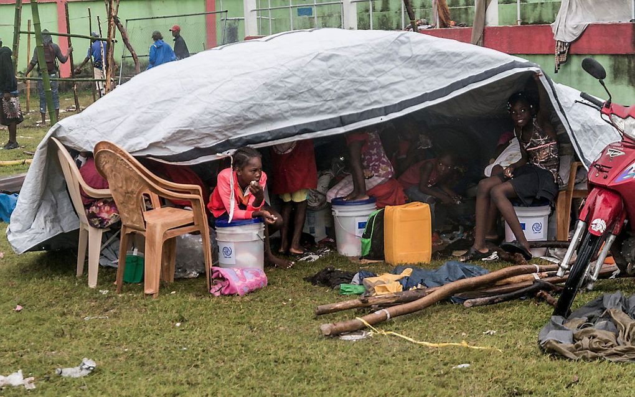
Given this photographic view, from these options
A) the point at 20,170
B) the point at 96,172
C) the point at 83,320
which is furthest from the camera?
the point at 20,170

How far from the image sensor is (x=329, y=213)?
721cm

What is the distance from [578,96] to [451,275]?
2260 mm

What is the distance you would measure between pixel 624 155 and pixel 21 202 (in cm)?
465

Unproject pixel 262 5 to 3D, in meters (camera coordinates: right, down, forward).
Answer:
(-1.36, -4.79, 19.50)

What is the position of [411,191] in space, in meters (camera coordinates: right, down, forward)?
(0.85, -0.06, 7.14)

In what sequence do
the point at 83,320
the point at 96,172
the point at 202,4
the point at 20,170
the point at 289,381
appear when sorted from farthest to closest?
the point at 202,4
the point at 20,170
the point at 96,172
the point at 83,320
the point at 289,381

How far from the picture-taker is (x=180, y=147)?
19.2ft

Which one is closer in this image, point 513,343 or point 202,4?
point 513,343

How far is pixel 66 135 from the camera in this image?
6.27m

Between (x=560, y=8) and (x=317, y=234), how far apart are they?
24.6ft

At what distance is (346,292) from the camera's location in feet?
18.0

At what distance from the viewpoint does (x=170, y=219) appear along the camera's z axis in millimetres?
5578

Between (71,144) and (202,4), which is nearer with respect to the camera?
(71,144)

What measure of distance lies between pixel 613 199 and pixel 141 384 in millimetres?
2694

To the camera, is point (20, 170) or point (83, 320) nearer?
point (83, 320)

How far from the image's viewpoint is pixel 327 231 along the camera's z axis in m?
7.27

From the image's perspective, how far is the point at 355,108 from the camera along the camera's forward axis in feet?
19.9

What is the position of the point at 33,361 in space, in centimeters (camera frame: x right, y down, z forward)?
(-160, 92, 445)

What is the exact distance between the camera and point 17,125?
57.4 ft

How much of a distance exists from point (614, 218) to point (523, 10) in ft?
35.4

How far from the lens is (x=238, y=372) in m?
4.14

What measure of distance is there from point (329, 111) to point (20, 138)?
10.9m
